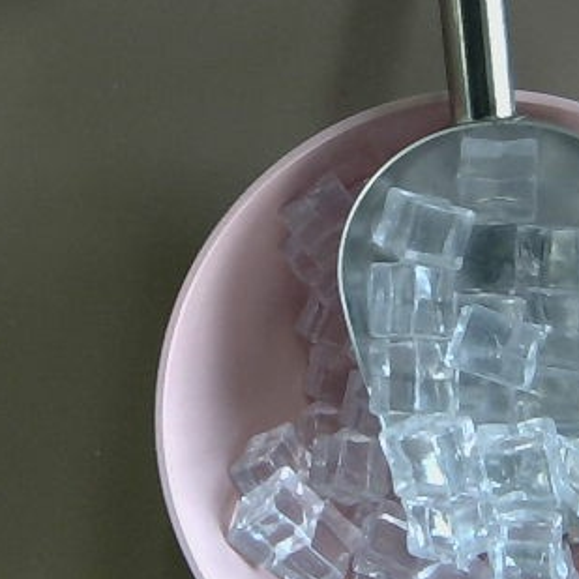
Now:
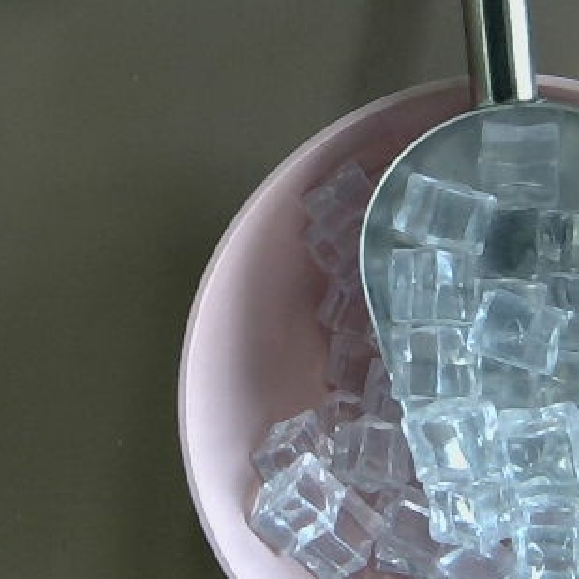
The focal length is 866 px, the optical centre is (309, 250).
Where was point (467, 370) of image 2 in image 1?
[445, 384]
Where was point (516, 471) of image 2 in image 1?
[493, 486]
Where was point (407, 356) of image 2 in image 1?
[386, 371]
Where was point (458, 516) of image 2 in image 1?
[435, 530]
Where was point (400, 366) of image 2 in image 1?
[378, 380]
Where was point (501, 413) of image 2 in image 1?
[479, 428]
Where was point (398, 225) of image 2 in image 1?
[377, 239]
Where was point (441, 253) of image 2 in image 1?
[420, 268]
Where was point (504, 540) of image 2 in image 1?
[482, 555]
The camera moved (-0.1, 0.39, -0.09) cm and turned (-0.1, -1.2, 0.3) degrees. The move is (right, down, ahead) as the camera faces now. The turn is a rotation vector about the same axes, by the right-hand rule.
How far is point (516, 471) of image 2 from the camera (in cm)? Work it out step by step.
Same point in image 1: (493, 486)
Lens distortion: small
Corrected for the turn = (493, 486) rotated by (0.1, 1.2, -0.3) degrees = (513, 484)
Shift in y = 484 − 471 = 13 px
Pixels from centre = 484 − 250 = 234 px
Depth = (focal length × move down − pixels from centre × move ahead) ÷ shift = (866 × 0.39 − 234 × (-0.09)) ÷ 13 = (337.74 − (-21.06)) ÷ 13 = 358.8 ÷ 13 = 27.6 cm
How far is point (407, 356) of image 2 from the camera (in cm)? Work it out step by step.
Same point in image 1: (386, 371)
Lens distortion: small
Corrected for the turn = (386, 371) rotated by (0.1, 1.2, -0.3) degrees = (405, 369)
Shift in y = 369 − 356 = 13 px
Pixels from centre = 369 − 250 = 119 px
Depth = (focal length × move down − pixels from centre × move ahead) ÷ shift = (866 × 0.39 − 119 × (-0.09)) ÷ 13 = (337.74 − (-10.71)) ÷ 13 = 348.45 ÷ 13 = 26.8 cm
